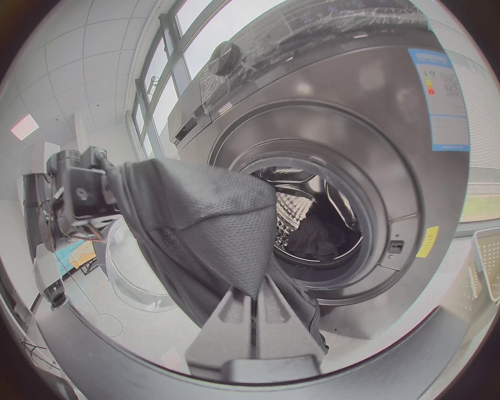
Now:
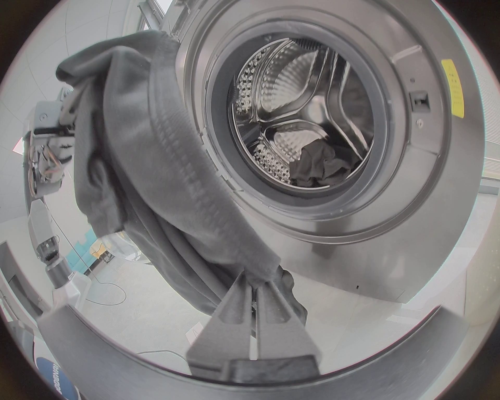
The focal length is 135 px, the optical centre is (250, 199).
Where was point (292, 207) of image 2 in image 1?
[291, 277]
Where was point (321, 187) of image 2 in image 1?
[314, 260]
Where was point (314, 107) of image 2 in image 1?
[314, 180]
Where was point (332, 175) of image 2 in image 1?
[324, 255]
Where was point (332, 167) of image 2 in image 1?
[324, 249]
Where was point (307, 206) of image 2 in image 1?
[302, 279]
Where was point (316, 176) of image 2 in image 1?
[311, 253]
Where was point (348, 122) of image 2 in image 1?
[341, 198]
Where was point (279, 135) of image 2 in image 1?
[279, 196]
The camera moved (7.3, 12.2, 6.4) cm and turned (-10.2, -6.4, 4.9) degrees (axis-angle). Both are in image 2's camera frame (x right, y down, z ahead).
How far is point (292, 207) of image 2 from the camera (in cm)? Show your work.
In image 1: (291, 277)
Lens distortion: too large to triangulate
Depth by eye ≈ 27.4 cm
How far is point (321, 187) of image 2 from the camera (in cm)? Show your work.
In image 1: (314, 260)
Lens distortion: too large to triangulate
Depth by eye ≈ 27.7 cm
